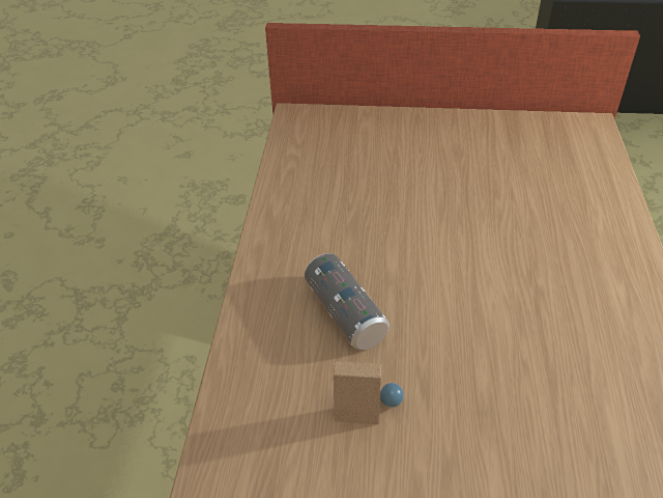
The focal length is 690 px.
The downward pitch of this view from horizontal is 43°.
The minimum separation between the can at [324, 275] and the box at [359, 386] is 7.4 cm.
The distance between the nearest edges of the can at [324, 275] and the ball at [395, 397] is 6.2 cm.
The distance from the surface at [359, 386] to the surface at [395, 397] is 6.5 cm.
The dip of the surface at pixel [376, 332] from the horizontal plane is 90°.
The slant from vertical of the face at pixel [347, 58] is 0°.
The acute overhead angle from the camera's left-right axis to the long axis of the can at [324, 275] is 62°.
